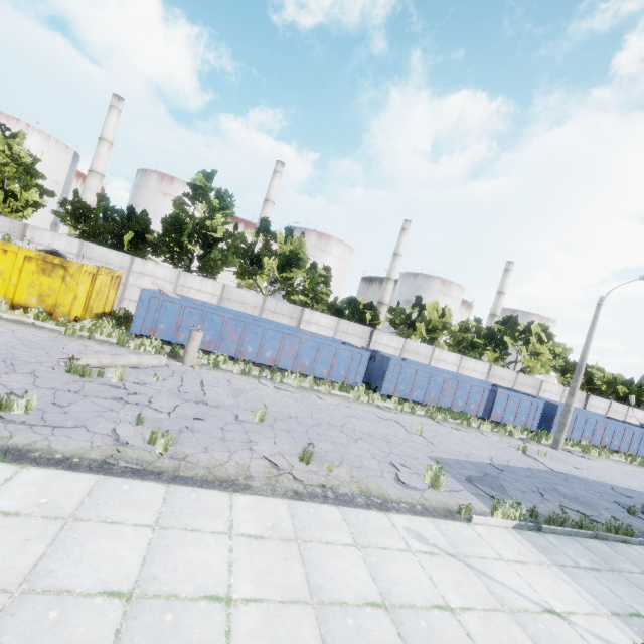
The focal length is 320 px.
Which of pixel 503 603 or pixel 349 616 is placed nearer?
pixel 349 616

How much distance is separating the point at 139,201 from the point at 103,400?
4945 centimetres

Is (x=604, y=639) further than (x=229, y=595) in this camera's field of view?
Yes

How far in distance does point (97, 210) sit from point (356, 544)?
1094 inches

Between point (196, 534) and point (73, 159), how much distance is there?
211 ft

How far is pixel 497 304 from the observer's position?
213ft

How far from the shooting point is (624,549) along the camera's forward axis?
782cm

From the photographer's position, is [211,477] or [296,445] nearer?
[211,477]

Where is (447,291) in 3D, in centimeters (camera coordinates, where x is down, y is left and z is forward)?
(-579, -2362, 6072)

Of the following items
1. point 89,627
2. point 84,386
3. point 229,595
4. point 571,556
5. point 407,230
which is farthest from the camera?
point 407,230

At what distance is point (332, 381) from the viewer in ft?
52.7

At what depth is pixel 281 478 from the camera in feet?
21.1

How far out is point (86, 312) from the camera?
49.5 feet

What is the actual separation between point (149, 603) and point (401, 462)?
7.06 meters

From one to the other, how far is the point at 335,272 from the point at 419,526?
167 ft

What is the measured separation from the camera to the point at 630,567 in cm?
705

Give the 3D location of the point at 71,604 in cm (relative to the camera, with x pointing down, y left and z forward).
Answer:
(268, 237, 306)

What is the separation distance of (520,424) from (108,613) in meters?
23.6

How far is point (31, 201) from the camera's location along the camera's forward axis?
67.1 ft

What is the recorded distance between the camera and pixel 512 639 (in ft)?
13.7

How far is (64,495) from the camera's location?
435 cm

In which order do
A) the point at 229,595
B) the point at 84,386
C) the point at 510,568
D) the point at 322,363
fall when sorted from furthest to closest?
the point at 322,363
the point at 84,386
the point at 510,568
the point at 229,595

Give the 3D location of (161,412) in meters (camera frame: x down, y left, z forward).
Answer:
(2.19, 3.89, 7.81)
